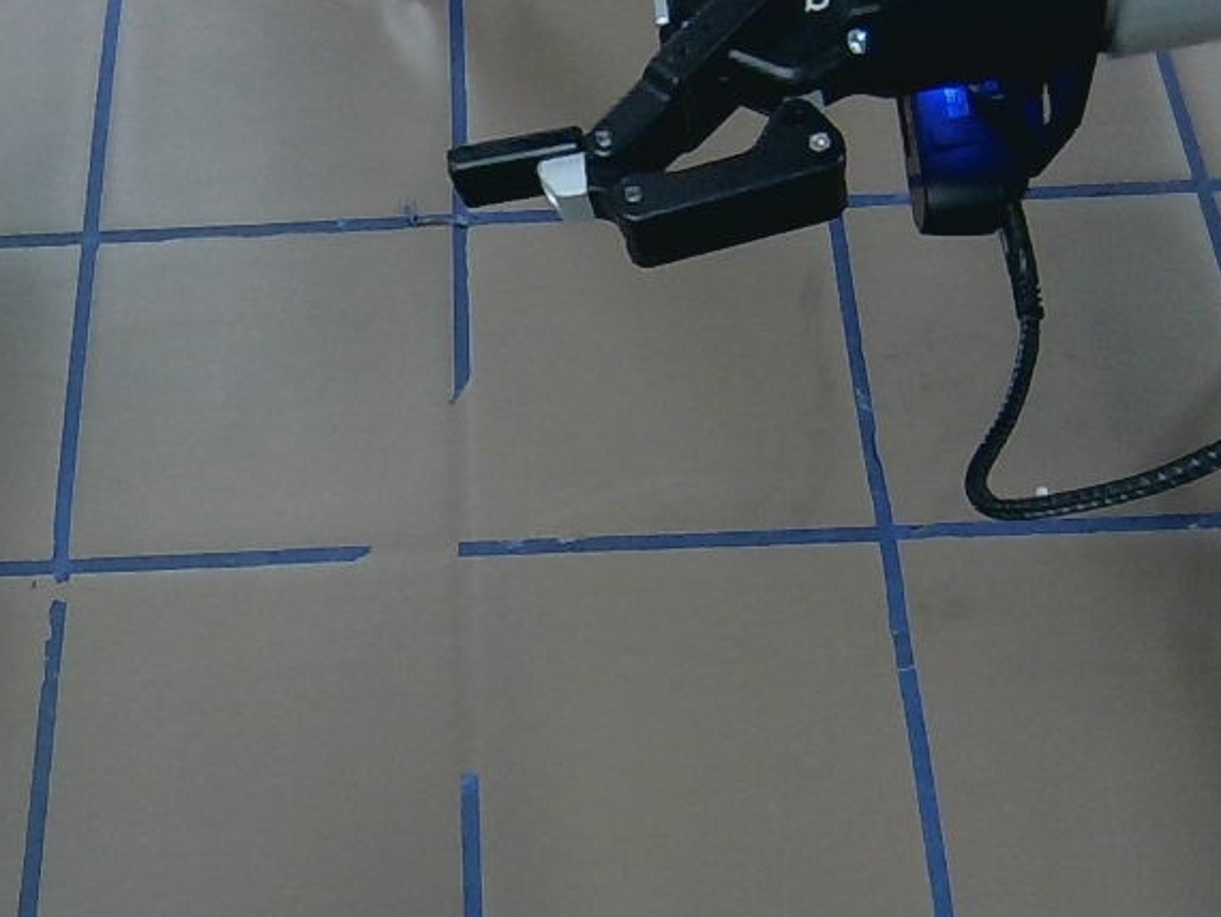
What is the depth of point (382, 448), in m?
0.91
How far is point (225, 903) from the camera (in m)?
0.80
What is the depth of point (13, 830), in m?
0.83
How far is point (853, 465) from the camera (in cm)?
89.5
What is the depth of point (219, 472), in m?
0.91
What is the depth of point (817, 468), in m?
0.89
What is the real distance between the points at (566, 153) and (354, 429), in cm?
52.7
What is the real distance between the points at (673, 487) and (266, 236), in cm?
31.8
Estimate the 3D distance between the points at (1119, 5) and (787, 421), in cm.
53.3
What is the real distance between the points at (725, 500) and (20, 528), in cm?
42.4
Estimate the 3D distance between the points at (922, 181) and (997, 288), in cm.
53.6
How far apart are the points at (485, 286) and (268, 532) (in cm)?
21.6
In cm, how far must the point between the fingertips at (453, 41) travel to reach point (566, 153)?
6.0
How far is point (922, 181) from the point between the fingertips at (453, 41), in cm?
14.8
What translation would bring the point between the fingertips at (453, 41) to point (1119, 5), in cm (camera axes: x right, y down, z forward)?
16.7, 1.0, -5.5
